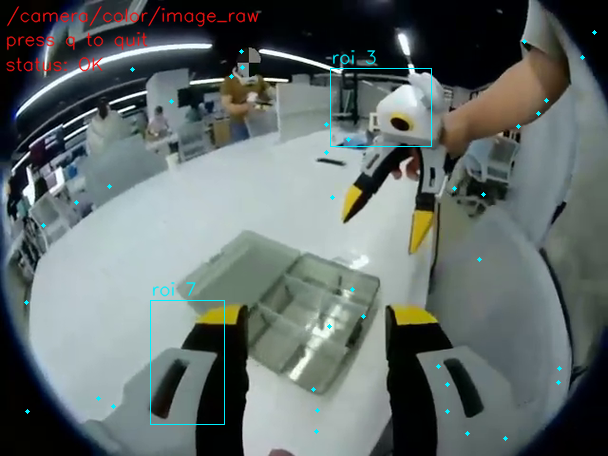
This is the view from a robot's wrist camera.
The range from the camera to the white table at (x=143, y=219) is 44.9 cm.
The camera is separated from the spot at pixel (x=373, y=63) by 354.7 cm.
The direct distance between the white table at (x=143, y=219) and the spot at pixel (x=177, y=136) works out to 250.9 cm.
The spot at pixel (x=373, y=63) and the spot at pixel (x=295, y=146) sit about 445.5 cm from each other.
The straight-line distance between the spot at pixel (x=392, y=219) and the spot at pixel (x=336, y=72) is 501.9 cm.
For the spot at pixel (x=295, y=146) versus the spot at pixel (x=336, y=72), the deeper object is the spot at pixel (x=336, y=72).
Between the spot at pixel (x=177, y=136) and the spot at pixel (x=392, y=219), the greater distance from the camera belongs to the spot at pixel (x=177, y=136).
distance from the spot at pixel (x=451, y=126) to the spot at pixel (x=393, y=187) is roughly 40.1 cm
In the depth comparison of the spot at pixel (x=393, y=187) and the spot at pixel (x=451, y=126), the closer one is the spot at pixel (x=451, y=126).
